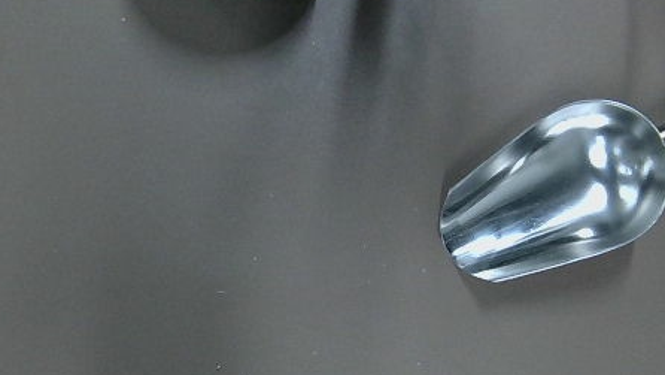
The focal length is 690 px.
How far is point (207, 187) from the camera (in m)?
0.468
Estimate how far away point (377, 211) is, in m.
0.472
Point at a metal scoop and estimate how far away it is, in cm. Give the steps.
Pixel: (577, 187)
Endpoints: (598, 101), (642, 232)
Size in pixels = √((642 − 598)² + (232 − 101)²) = 138 px
True size ≈ 8.9 cm
Distance from the camera = focal length × true size / size in pixels = 690 × 8.9 / 138 = 44.5 cm
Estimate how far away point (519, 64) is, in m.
0.488
